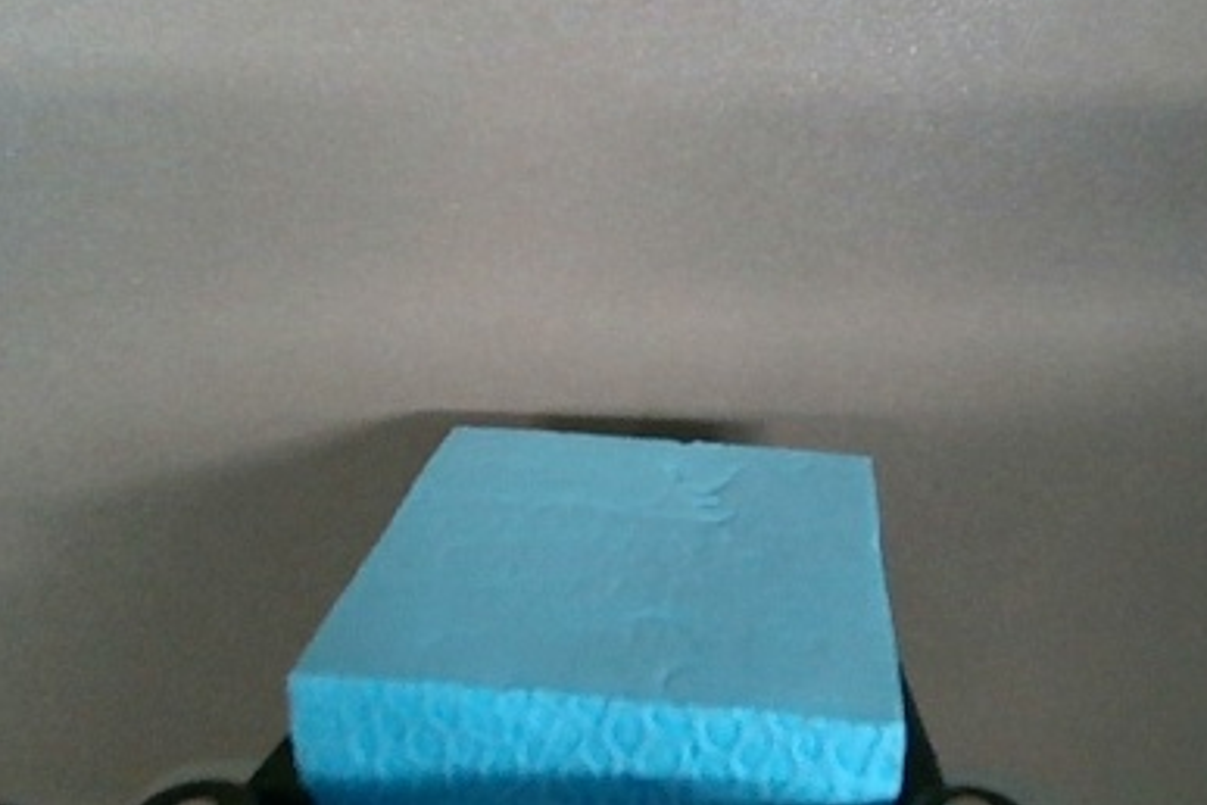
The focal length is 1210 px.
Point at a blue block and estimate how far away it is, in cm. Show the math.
Position in the image: (600, 728)
Edges: (294, 722), (902, 722)
Size in pixels = 902 - 294 = 608 px
True size ≈ 5.8 cm
Distance from the camera = focal length * true size / size in pixels = 1210 * 5.8 / 608 = 11.5 cm
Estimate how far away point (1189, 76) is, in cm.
19.3
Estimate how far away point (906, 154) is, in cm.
18.9
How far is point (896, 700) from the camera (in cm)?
11.5
